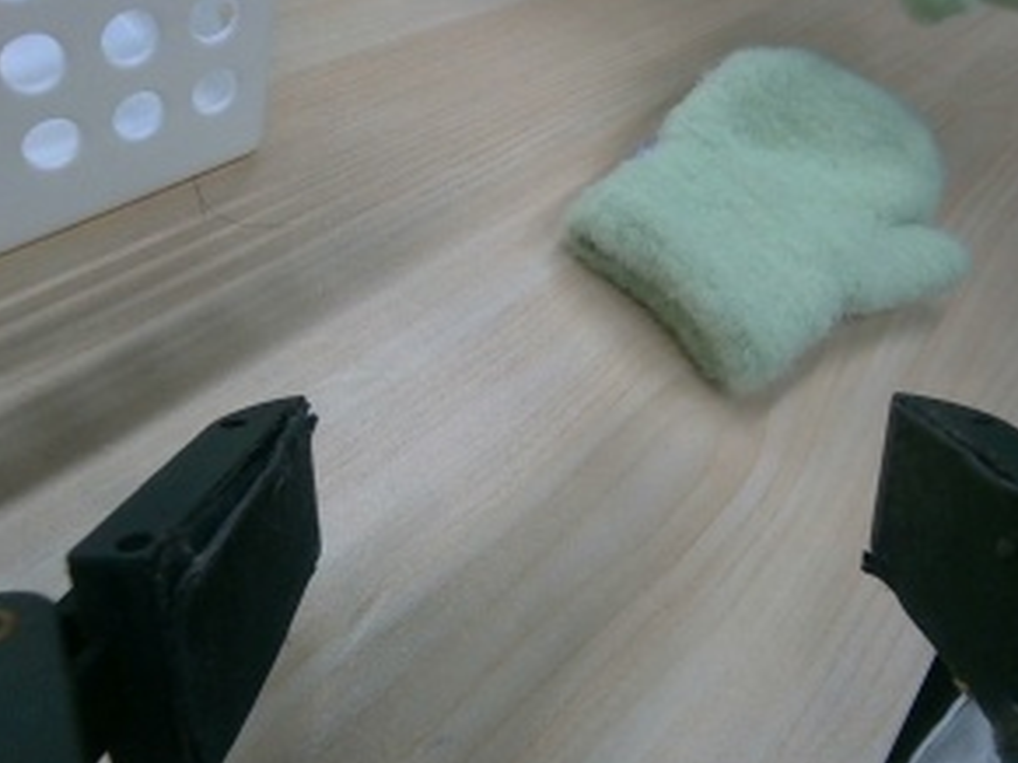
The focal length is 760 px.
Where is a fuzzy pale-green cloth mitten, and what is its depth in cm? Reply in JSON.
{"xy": [757, 229], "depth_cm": 17.7}
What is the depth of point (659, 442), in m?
0.155
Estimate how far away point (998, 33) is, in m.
0.339
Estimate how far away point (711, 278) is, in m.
0.166
